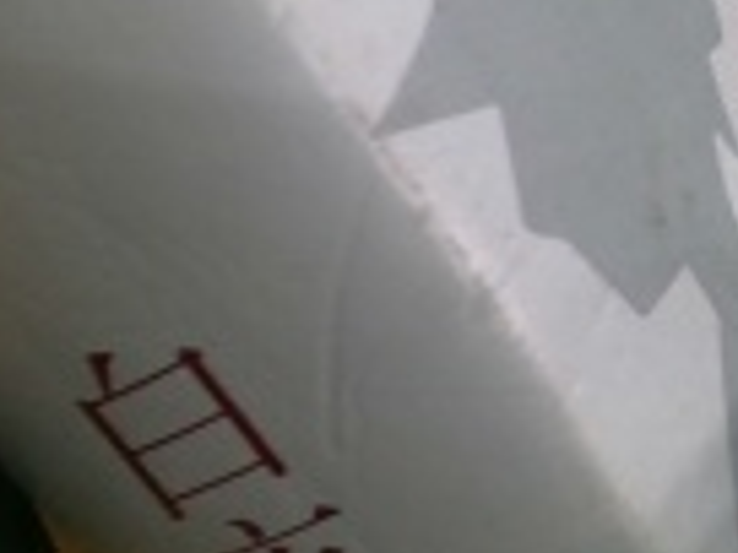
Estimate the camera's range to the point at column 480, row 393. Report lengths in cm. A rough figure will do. About 7 centimetres
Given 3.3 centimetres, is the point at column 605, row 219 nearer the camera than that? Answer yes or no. No
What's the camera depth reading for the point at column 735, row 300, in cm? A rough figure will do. About 9 centimetres
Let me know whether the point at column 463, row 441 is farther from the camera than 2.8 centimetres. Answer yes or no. Yes
